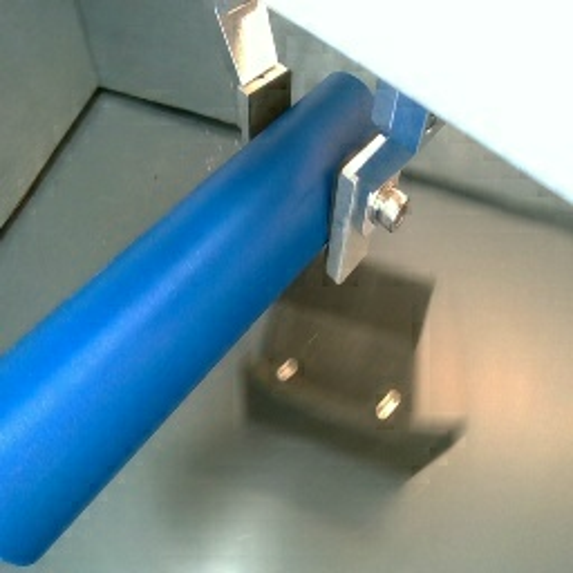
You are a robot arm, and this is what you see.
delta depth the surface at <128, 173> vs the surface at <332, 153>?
22.2 cm
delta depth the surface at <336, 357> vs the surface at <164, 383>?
17.0 cm
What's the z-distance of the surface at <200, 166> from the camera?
36.2 cm
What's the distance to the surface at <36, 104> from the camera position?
34.2 cm
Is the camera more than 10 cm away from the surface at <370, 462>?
yes
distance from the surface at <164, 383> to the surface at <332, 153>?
8.5 cm
